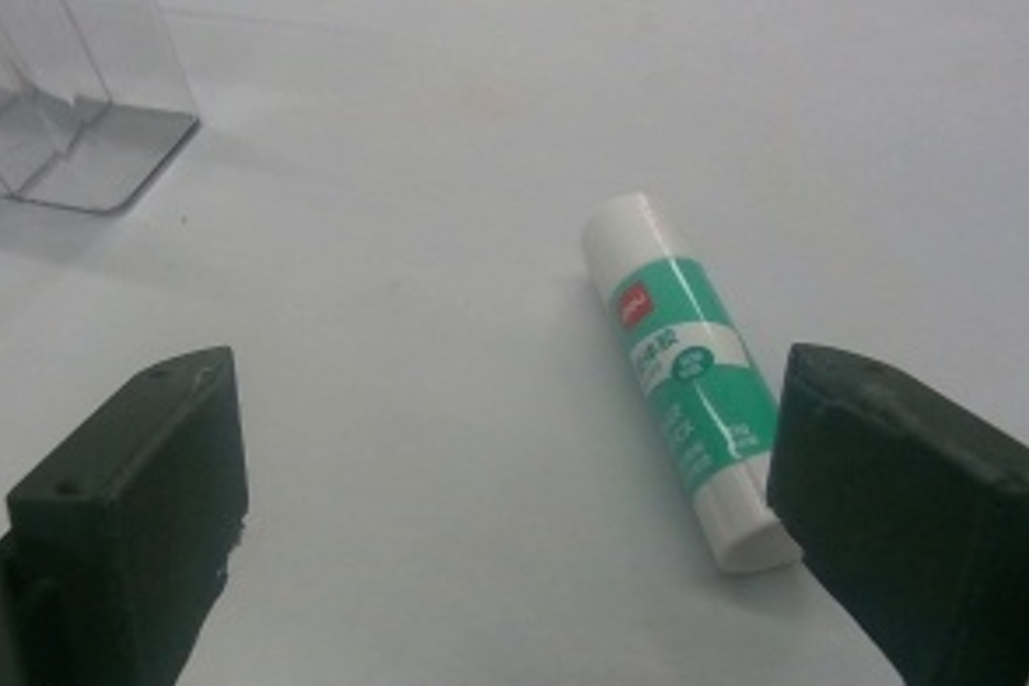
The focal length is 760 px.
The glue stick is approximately 2.3 cm in width.
